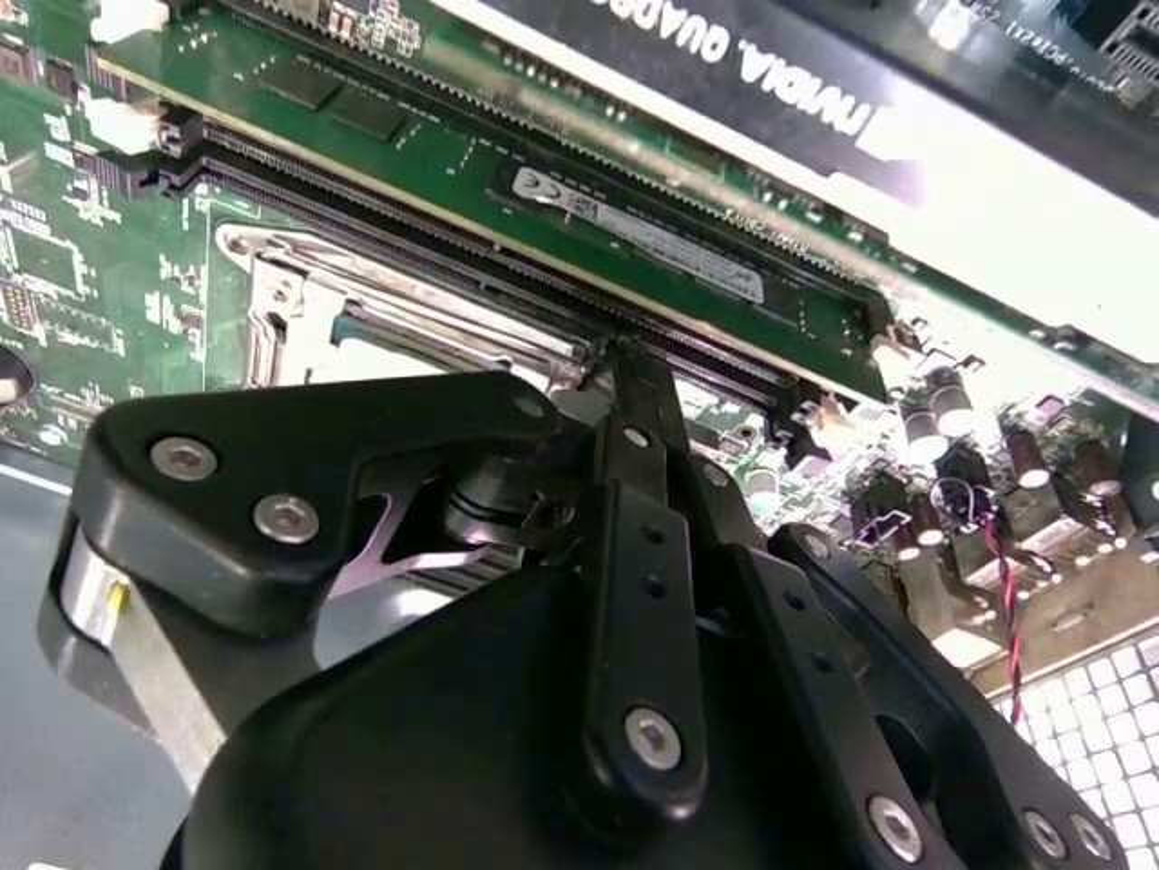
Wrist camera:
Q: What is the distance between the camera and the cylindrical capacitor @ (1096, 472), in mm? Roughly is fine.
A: About 161 mm.
